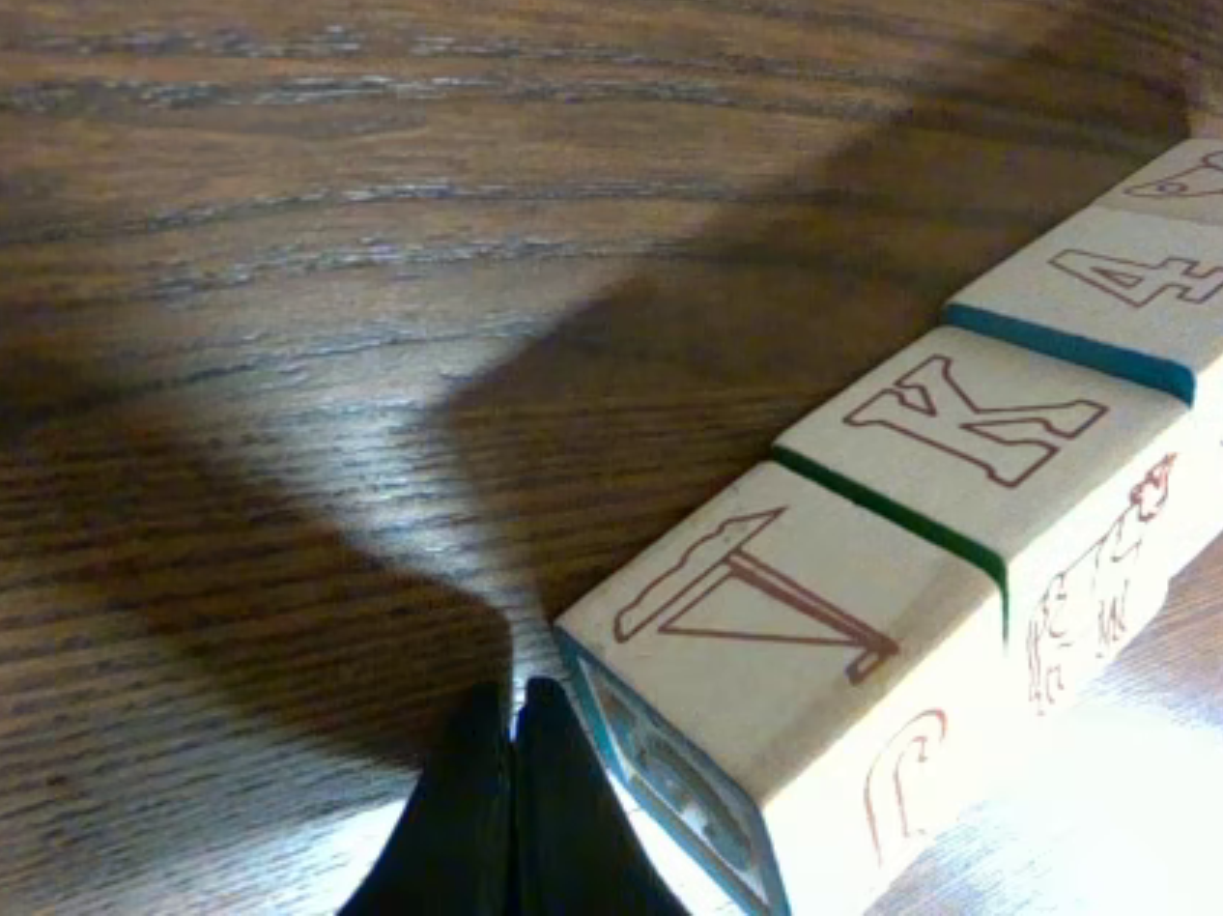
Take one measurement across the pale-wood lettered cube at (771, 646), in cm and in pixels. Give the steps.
Physical span ≈ 3.7 cm
Opposite edges: (664, 539), (943, 818)
Span in the image = √((943 − 664)² + (818 − 539)²) = 395 px
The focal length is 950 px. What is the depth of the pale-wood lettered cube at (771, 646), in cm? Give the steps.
Depth = focal length × physical span ÷ span in the image = 950 × 3.7 ÷ 395 = 8.9 cm
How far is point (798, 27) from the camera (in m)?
0.090
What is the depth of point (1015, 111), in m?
0.113
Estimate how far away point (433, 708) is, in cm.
9.3
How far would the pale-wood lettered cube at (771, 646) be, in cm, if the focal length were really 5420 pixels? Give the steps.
Depth = focal length × physical span ÷ span in the image = 5420 × 3.7 ÷ 395 = 50.8 cm
